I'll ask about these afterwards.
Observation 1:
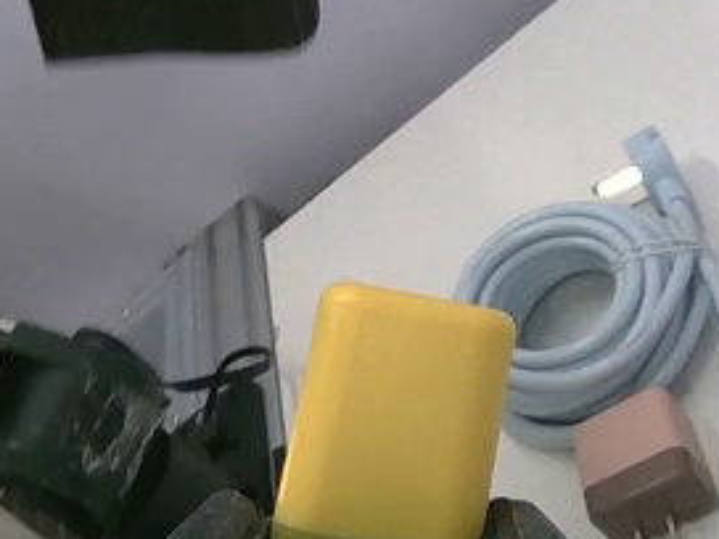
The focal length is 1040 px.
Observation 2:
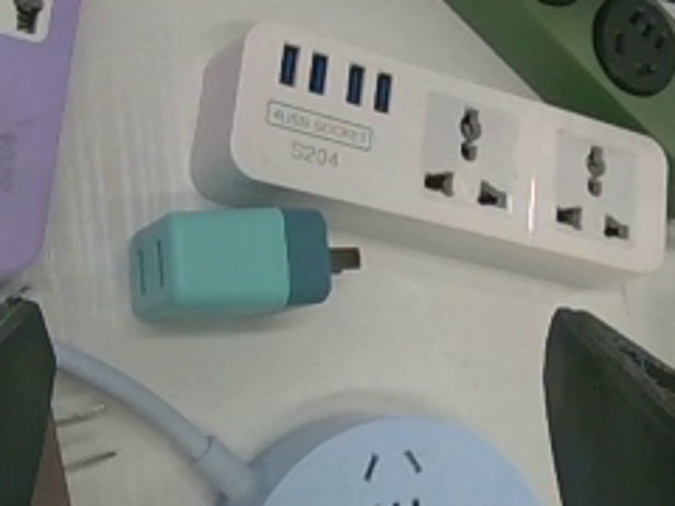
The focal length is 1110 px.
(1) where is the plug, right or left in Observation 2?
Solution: left
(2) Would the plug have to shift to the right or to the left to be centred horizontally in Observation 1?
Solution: left
